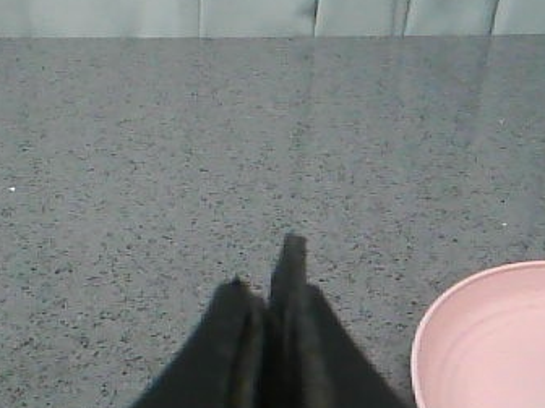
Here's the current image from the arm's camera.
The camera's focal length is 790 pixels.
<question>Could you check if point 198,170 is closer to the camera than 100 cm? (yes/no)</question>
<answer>Yes.</answer>
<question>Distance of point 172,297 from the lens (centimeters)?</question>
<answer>Roughly 43.9 cm.</answer>
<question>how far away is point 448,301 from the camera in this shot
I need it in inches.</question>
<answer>Roughly 15.9 in.</answer>
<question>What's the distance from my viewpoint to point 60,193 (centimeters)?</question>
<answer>Roughly 52.1 cm.</answer>
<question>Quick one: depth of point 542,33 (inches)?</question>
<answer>Roughly 32.9 in.</answer>
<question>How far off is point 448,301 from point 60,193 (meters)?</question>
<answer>Roughly 0.262 m.</answer>
